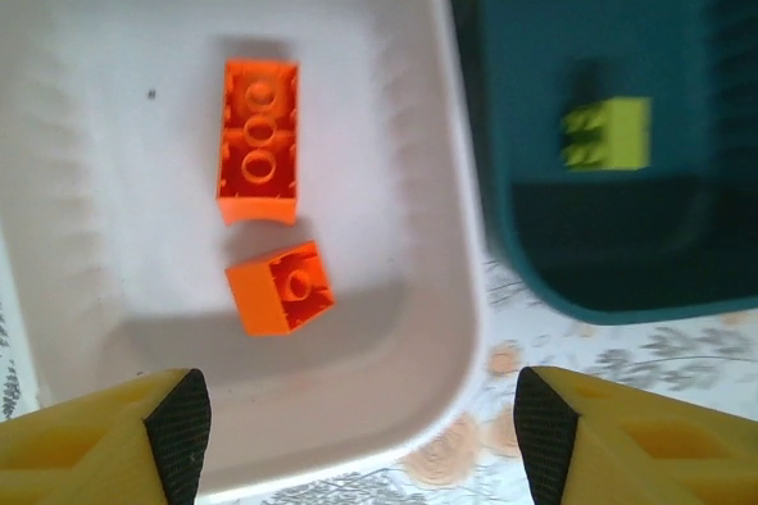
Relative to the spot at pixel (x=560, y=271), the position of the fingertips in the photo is lower.
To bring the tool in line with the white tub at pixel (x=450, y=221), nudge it right.
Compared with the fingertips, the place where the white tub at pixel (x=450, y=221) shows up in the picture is higher.
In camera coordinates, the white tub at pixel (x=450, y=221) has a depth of 0.19 metres.
